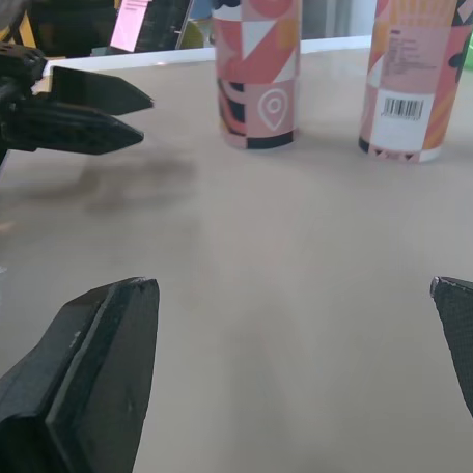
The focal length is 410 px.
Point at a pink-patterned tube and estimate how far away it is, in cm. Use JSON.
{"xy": [257, 31], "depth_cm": 27.5}
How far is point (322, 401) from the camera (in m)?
0.138
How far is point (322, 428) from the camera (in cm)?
12.9
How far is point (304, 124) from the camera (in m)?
0.358
